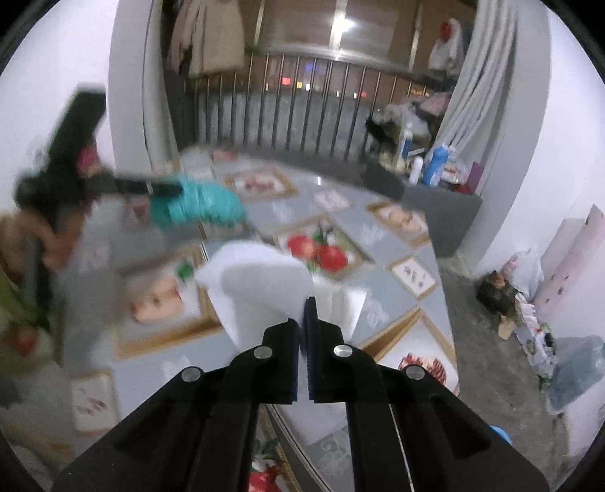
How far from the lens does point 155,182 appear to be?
0.599 feet

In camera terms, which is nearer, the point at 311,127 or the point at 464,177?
the point at 464,177

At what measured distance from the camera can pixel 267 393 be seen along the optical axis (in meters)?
0.06

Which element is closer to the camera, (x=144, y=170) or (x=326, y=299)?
(x=326, y=299)

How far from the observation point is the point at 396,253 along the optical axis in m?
0.34

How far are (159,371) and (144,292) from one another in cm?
10.3

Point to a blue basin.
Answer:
(502,435)

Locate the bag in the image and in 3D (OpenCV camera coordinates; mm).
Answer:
[197,206], at (-105, -44, 217)

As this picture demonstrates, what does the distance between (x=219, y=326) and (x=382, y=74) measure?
2353 millimetres

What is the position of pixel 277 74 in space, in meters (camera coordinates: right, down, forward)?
(-0.219, -1.668, 1.741)

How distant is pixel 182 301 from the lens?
8.91 inches

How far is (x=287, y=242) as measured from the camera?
1.065 feet

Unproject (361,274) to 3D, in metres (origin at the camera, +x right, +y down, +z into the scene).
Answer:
(0.079, 0.032, 0.295)

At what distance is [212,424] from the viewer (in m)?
0.04

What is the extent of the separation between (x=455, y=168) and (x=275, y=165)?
1016mm

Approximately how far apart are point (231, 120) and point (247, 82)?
44.7cm

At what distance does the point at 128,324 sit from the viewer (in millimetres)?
189

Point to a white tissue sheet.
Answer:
(261, 288)

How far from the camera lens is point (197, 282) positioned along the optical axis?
24.7 centimetres

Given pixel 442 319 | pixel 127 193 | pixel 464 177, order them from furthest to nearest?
pixel 464 177, pixel 442 319, pixel 127 193
